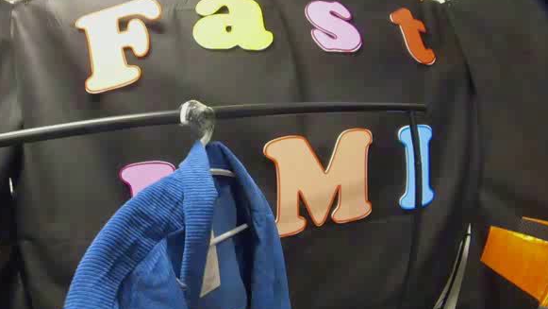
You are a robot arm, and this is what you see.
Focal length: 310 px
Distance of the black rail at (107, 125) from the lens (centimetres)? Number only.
28.6
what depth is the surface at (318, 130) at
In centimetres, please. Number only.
81.7
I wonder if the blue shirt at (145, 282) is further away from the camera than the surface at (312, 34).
no
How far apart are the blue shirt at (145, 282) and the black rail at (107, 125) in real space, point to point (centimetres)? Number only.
19.4
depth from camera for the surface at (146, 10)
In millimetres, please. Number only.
708
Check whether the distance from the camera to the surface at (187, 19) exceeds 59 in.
no
